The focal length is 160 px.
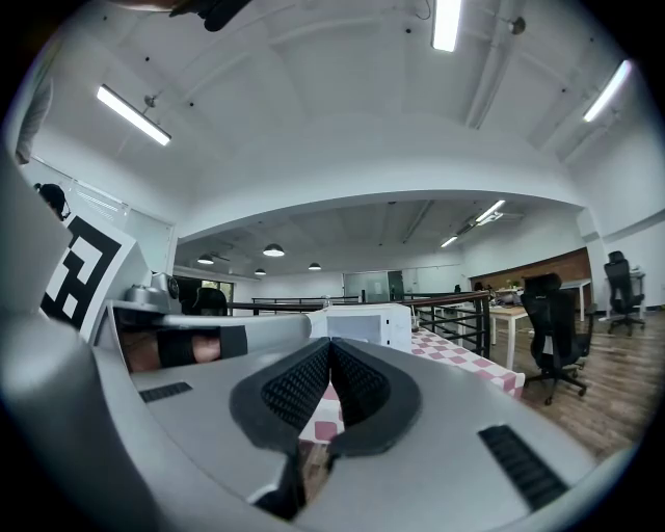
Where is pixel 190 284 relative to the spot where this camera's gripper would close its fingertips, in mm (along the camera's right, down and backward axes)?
(-1389, 145, -1105)

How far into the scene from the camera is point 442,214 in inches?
158.23

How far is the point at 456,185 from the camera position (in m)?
1.421

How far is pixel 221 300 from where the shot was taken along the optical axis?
1.242 metres

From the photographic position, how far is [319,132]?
6.554ft

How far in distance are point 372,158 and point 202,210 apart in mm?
2991

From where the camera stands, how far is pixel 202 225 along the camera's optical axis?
2188mm

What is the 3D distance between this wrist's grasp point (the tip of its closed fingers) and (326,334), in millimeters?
723

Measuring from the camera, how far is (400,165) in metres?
1.633

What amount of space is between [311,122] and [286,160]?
2.804ft

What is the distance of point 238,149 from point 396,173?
2.866 m

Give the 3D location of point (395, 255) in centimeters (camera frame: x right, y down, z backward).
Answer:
(224.3, -32.1, -549.6)

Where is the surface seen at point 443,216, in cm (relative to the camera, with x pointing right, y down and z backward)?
(331.0, -143.3, -409.2)

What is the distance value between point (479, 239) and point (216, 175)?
24.819 feet

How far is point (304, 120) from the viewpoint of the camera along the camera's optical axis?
2.024m

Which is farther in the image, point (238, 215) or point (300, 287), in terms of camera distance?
point (300, 287)

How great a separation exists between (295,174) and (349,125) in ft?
3.764

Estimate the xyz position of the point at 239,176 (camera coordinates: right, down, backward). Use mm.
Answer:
(-1605, -1496, -2233)

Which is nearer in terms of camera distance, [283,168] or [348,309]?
[348,309]

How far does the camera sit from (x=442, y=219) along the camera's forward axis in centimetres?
425.3

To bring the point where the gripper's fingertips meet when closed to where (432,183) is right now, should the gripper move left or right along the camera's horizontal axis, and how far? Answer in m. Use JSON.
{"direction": "right", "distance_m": 1.126}

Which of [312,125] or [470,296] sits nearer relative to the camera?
[470,296]

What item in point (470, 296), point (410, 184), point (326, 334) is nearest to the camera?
point (326, 334)

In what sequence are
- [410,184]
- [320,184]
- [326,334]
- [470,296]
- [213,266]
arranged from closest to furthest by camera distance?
[326,334], [470,296], [410,184], [320,184], [213,266]

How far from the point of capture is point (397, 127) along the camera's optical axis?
68.66 inches

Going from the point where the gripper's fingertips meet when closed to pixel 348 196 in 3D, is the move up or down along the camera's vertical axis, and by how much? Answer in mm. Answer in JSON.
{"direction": "up", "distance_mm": 803}

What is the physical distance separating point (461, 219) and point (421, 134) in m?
3.839
